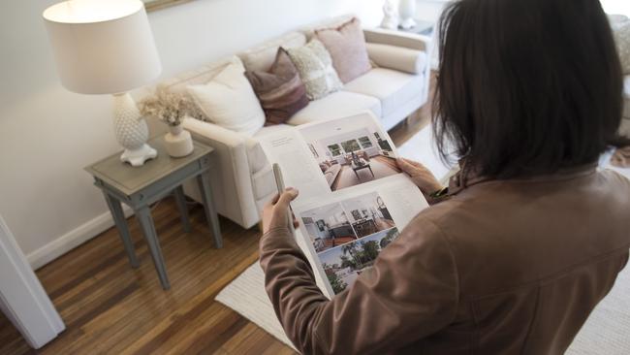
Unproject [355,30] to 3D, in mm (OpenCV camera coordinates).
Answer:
(291, -1064, 3197)

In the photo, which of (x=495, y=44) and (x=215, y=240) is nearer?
(x=495, y=44)

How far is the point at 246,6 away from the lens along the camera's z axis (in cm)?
283

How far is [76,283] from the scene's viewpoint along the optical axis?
2.15 metres

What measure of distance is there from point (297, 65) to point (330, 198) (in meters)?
1.85

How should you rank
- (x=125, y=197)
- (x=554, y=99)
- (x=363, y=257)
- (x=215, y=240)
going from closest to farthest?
(x=554, y=99)
(x=363, y=257)
(x=125, y=197)
(x=215, y=240)

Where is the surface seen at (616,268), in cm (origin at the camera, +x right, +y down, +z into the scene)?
(48, 14, 70)

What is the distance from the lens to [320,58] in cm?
289

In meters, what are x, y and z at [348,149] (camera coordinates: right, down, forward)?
(0.09, -0.08, 1.21)

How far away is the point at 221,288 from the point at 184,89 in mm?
1060

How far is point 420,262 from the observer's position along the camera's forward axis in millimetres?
590

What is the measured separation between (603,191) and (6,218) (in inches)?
94.5

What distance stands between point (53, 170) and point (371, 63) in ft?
7.44

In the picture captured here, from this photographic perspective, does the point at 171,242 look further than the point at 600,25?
Yes

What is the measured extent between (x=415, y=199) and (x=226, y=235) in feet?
5.05

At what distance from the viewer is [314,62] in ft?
9.26

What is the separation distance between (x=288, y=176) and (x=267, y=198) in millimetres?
1263

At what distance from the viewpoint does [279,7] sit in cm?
307

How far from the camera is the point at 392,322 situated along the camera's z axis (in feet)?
2.03

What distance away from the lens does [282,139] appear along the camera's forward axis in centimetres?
120

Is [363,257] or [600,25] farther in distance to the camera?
[363,257]

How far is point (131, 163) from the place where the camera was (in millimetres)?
1978

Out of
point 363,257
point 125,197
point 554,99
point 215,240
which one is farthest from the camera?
point 215,240
